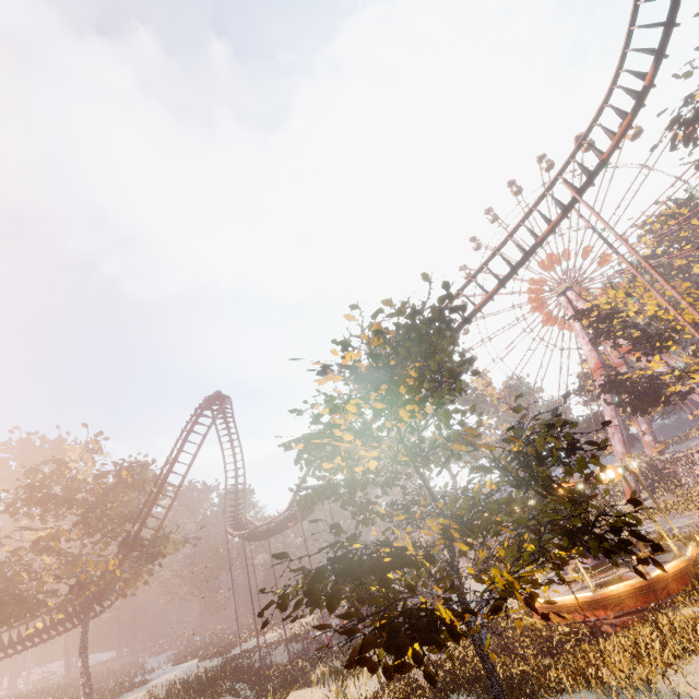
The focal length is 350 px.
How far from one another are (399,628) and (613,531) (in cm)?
265

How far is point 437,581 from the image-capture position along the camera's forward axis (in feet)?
21.9

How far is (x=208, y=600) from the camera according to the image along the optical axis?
253ft

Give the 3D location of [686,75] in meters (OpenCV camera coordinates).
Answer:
(26.00, -21.11, 26.97)

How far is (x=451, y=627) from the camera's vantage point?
3.58 meters

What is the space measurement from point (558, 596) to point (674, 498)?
3327 centimetres

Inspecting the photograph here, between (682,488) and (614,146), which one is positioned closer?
(614,146)

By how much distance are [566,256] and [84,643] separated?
69.8 metres

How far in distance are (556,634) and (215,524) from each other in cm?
8120

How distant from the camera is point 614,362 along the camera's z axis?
48750 millimetres

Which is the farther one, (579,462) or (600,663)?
(600,663)

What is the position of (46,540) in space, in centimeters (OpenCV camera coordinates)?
(-2141, 1346, 2469)

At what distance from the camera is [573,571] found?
14.6m

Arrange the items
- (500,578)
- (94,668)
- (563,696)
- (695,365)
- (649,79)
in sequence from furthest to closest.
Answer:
(94,668)
(695,365)
(649,79)
(563,696)
(500,578)

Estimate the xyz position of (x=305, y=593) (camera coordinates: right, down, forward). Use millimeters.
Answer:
(-455, 2509, 3592)

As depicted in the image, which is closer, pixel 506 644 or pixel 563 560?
pixel 563 560

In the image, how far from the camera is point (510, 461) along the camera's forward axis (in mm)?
5949

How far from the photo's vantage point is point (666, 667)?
24.7 feet

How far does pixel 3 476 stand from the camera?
6200cm

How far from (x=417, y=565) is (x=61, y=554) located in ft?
108

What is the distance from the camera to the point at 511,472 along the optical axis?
14.8 feet

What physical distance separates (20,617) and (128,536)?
24.0 ft

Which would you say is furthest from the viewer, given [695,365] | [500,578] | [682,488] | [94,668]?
[94,668]
